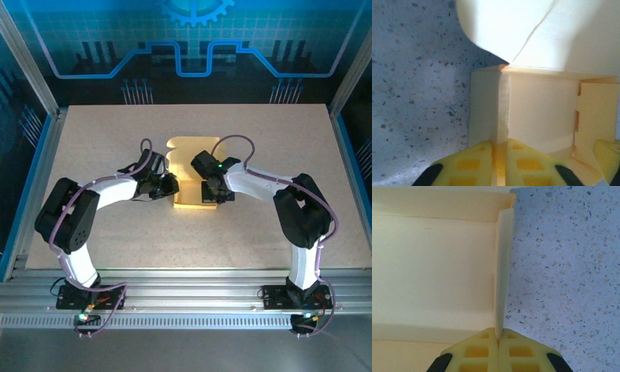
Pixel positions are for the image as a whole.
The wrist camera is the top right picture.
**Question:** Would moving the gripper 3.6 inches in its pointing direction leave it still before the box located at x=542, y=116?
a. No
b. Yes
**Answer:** a.

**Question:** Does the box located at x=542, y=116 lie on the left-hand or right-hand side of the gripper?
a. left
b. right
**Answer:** b.

